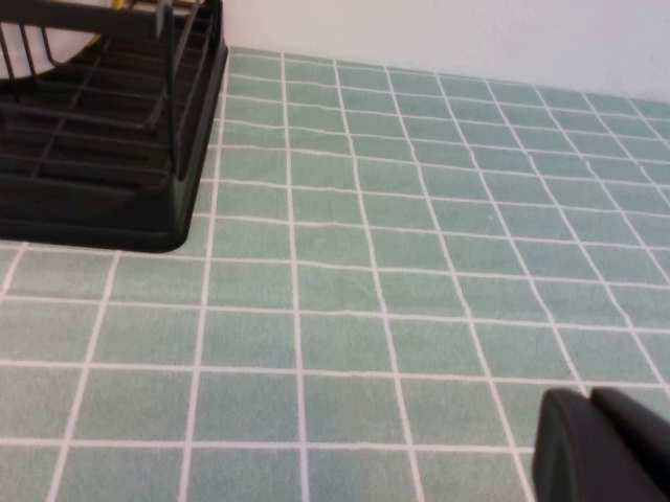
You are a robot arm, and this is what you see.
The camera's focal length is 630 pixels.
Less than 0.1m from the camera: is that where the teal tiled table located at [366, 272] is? no
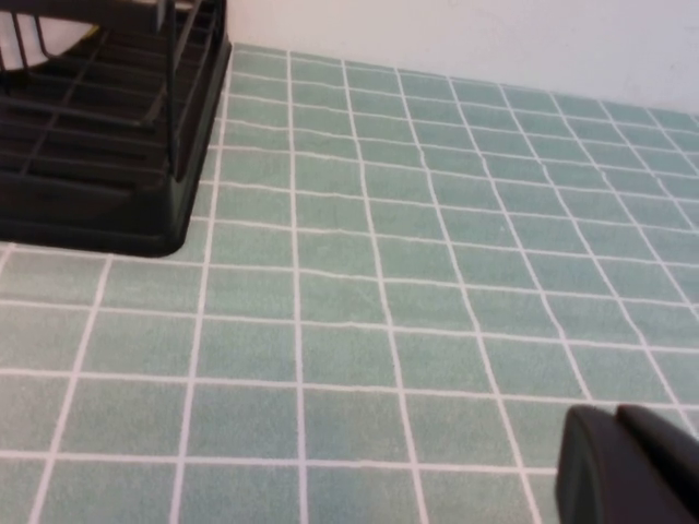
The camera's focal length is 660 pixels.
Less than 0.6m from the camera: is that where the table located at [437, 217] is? yes
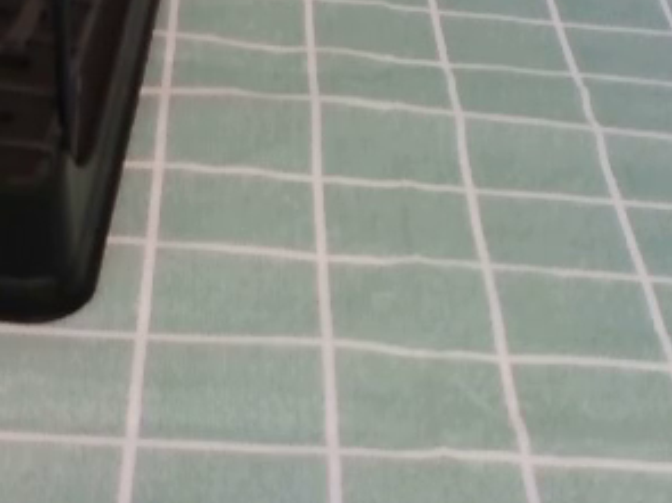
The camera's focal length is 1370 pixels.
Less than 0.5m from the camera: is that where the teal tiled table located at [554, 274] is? yes
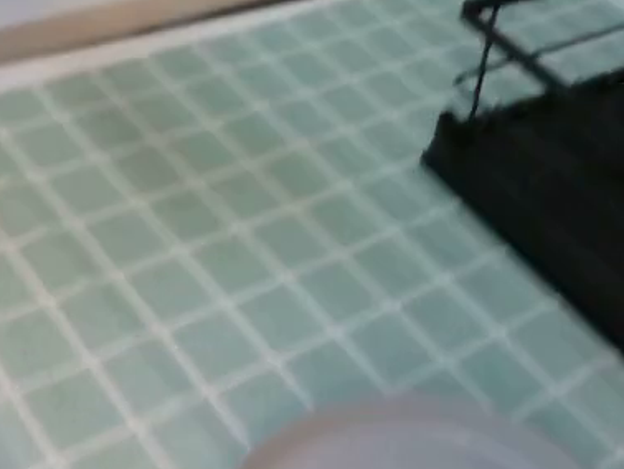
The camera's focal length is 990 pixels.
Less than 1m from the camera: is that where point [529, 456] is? yes
